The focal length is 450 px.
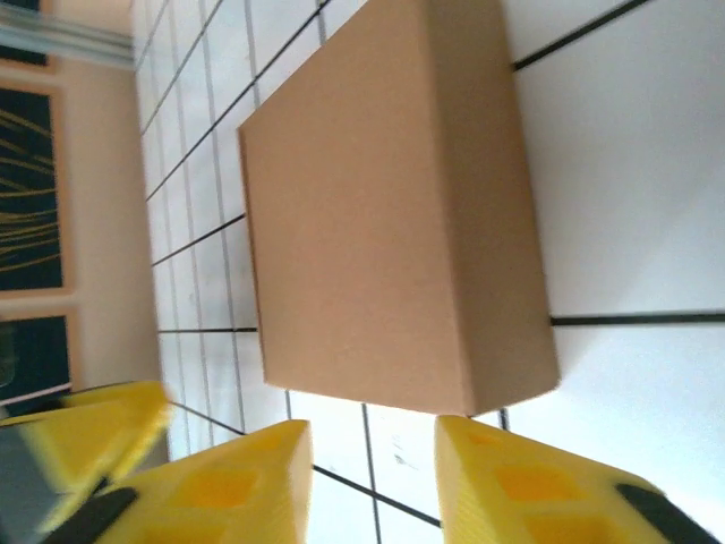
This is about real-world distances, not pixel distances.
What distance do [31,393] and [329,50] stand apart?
2.344 ft

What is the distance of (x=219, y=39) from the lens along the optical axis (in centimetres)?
41.4

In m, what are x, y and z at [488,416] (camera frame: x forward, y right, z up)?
(0.195, 0.055, -0.061)

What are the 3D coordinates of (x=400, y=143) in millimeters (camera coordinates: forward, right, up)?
(157, 13, 47)

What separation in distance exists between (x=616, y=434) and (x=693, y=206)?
78 millimetres

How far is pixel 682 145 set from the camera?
0.133m

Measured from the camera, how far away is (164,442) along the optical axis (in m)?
0.699

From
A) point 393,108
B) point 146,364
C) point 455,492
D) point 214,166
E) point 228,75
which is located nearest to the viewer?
point 455,492

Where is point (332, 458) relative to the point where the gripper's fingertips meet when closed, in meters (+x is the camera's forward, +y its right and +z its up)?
(0.205, -0.022, -0.087)

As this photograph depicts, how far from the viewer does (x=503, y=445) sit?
0.076 metres

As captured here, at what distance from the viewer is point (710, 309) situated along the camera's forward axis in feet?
0.424

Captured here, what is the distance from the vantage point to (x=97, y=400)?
10.07 inches

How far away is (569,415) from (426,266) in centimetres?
8.0

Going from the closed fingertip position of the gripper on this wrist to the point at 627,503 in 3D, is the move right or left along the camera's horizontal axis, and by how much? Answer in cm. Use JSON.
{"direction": "right", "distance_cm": 3.3}

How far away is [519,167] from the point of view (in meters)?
0.166

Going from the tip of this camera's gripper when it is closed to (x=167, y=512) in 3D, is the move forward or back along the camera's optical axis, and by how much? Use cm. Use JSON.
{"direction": "back", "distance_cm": 3.4}

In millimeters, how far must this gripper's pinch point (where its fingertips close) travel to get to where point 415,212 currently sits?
84

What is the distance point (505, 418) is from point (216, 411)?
1.233 ft

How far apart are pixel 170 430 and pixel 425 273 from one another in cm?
62.9

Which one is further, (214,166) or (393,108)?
(214,166)

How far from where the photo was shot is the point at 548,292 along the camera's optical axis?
0.170 m

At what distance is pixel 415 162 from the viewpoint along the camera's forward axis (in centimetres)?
15.2

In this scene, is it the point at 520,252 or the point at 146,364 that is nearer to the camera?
the point at 520,252

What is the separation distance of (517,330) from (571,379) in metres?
0.034

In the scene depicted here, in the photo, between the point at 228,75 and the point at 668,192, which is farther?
the point at 228,75

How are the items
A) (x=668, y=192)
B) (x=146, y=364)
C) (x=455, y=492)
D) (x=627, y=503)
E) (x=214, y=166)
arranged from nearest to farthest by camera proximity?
(x=627, y=503) < (x=455, y=492) < (x=668, y=192) < (x=214, y=166) < (x=146, y=364)

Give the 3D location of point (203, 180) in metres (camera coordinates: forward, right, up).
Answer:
(0.471, -0.168, 0.101)
